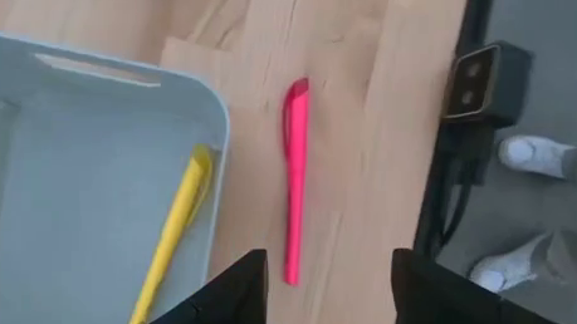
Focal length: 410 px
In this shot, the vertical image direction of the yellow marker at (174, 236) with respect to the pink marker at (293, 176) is down.
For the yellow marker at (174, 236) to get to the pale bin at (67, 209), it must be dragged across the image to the left.
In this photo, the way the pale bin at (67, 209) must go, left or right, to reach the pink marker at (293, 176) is right.
